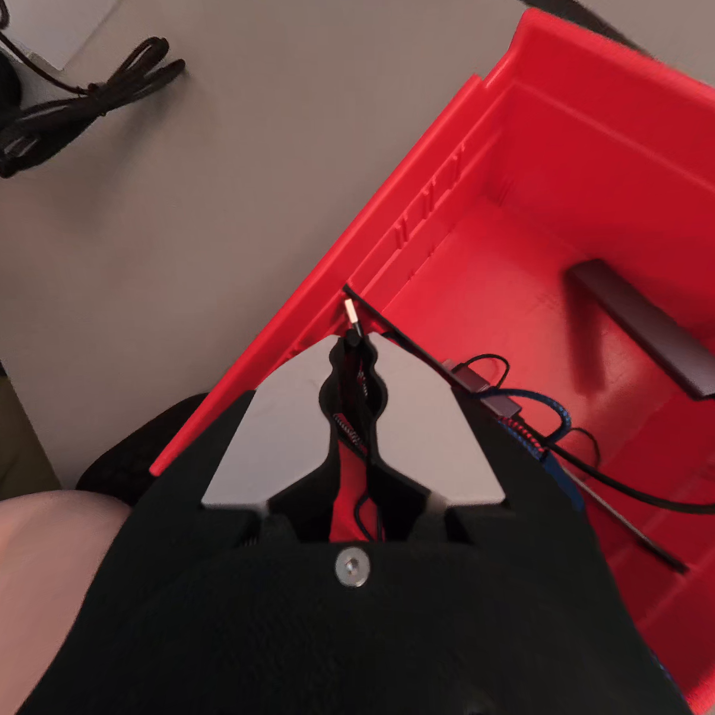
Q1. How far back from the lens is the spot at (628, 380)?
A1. 7.9in

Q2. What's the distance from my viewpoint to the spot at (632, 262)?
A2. 7.4in

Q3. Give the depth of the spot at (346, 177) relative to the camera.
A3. 10.1in

